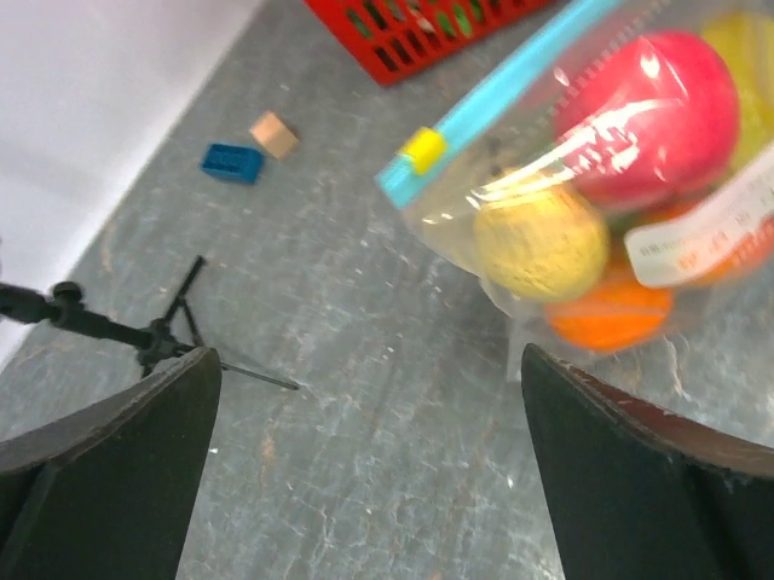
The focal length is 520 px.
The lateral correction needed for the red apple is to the right.
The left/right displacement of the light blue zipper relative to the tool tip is 0.051 metres to the right.
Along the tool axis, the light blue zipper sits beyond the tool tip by 0.101 metres.
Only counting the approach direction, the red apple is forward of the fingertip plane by 0.108 metres.
